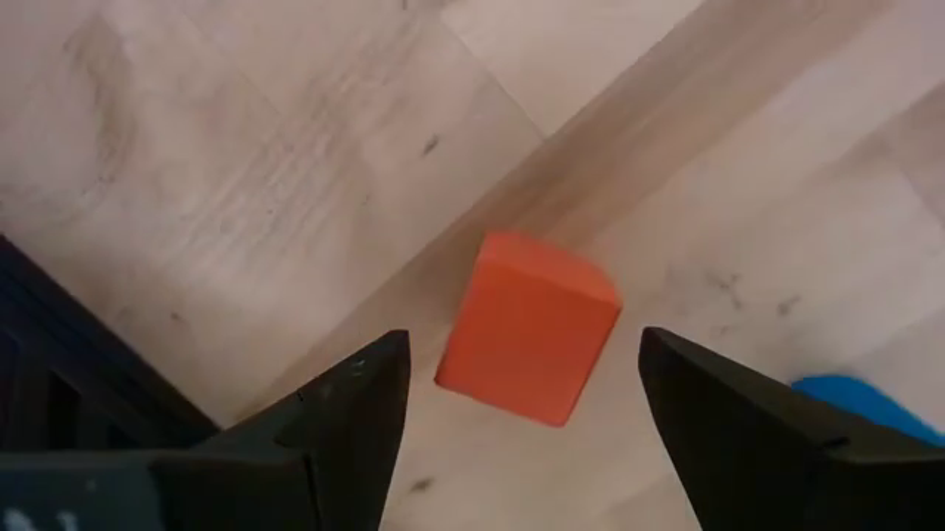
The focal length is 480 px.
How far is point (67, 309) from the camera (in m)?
0.133
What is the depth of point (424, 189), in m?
0.118
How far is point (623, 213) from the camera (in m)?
0.116
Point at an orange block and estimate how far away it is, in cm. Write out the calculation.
Location: (527, 325)
Edges: (461, 303), (600, 353)
Span in the image = sqrt((600 - 461)^2 + (353 - 303)^2) = 148 px
True span: about 2.9 cm
Depth = focal length * true span / span in the image = 480 * 2.9 / 148 = 9.4 cm
